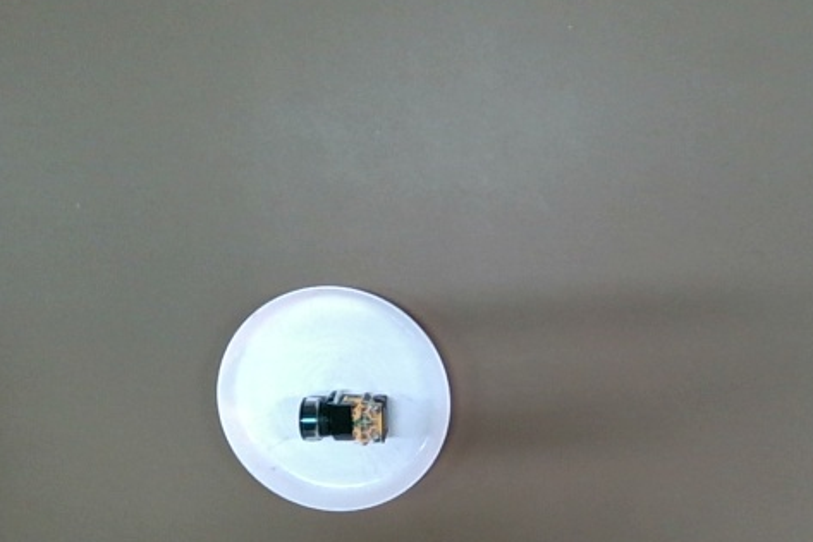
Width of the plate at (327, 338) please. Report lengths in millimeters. 185 mm
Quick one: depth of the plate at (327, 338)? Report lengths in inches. 20.7 in
